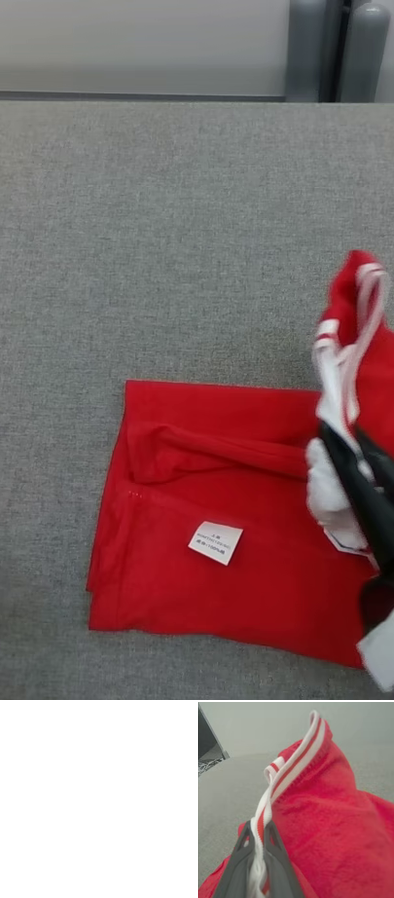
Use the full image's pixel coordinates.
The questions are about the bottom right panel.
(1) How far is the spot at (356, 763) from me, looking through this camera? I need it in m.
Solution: approx. 0.341 metres
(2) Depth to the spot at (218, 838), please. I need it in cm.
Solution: approx. 25.7 centimetres
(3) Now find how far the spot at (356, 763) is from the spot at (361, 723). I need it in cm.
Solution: approx. 35.7 centimetres
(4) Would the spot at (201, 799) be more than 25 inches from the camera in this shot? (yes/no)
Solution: no
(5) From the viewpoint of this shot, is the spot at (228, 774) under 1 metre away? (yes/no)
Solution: yes
